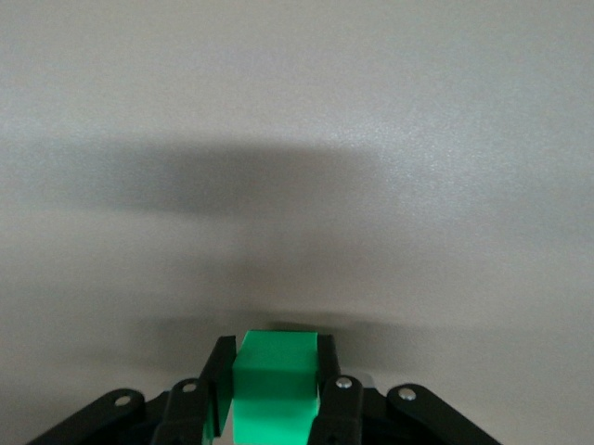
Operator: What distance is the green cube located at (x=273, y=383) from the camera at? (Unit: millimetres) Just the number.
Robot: 142
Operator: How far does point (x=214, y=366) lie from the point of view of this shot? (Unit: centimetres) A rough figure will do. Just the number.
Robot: 13
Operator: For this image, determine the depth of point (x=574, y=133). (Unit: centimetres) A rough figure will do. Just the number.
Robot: 15
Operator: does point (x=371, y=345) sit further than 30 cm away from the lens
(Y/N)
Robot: N
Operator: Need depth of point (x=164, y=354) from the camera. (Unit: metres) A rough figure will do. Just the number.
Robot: 0.19
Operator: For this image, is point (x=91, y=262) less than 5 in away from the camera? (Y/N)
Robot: N
